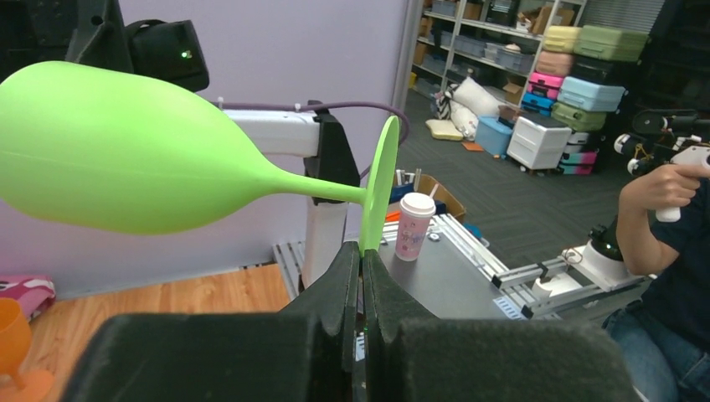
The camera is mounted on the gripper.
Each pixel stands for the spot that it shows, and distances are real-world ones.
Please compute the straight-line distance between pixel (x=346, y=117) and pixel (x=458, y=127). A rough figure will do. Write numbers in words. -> Three hundred sixty-one centimetres
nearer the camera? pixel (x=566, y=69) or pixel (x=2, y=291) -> Pixel (x=2, y=291)
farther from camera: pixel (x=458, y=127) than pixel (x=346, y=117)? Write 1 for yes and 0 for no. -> 1
